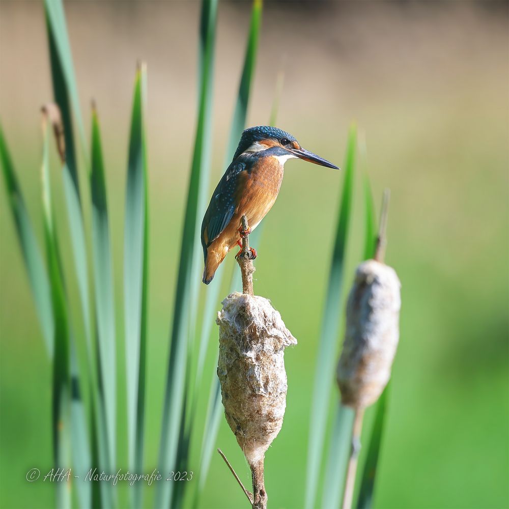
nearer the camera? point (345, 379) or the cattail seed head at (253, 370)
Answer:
That would be point (345, 379).
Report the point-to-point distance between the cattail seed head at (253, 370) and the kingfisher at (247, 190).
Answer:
Roughly 14.7 cm in a straight line.
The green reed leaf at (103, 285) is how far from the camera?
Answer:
60.2 cm from the camera.
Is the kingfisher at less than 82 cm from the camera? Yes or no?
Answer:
Yes.
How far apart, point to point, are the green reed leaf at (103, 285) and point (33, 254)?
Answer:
I get 6.3 cm.
